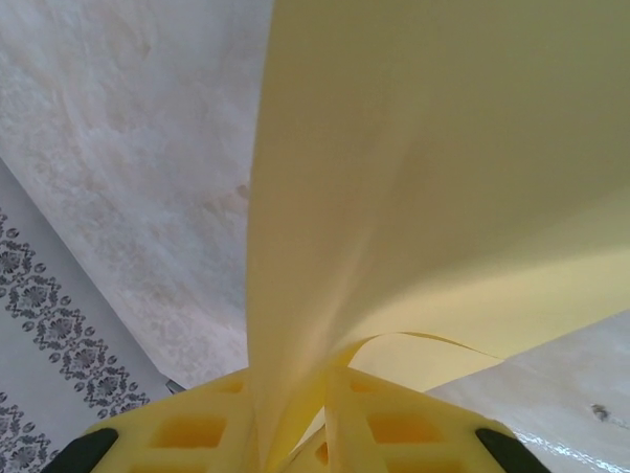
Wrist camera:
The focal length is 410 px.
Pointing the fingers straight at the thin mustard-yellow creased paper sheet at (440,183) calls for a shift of 3 centimetres right and 4 centimetres up.
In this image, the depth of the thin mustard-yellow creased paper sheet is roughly 10 centimetres.
